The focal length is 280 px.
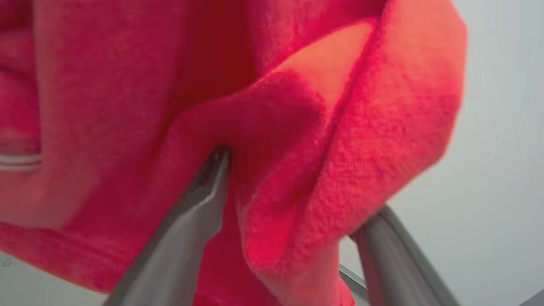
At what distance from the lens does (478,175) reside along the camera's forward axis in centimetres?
47.4

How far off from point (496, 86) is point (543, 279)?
35.8cm

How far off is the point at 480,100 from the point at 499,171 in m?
0.125

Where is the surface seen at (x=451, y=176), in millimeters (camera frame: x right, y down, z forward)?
(315, 42, 495)

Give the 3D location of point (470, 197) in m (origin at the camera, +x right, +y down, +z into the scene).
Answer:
(0.347, 0.078, 0.494)

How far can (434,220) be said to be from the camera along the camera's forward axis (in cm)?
54.0

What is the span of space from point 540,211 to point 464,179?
0.121 metres

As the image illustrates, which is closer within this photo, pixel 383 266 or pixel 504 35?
pixel 383 266

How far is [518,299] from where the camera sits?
522 mm

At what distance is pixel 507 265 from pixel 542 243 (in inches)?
2.83

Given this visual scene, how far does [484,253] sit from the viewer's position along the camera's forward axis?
0.520 m

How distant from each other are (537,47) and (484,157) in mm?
180

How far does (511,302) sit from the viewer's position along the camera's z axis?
530mm

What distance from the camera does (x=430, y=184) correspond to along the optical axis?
51.7 centimetres

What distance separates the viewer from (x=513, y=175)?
1.475ft

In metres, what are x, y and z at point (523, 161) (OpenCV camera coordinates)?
(0.396, 0.014, 0.435)

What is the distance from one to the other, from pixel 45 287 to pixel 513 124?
2.841ft

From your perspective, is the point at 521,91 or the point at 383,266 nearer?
the point at 383,266

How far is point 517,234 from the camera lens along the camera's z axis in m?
0.480

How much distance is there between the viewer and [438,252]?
0.560 m
